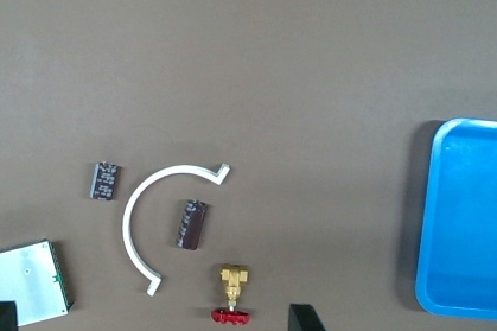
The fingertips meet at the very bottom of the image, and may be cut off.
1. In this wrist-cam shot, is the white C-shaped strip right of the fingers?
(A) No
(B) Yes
(B) Yes
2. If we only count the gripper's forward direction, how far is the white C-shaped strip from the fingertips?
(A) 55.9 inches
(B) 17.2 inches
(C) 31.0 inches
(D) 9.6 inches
(B) 17.2 inches
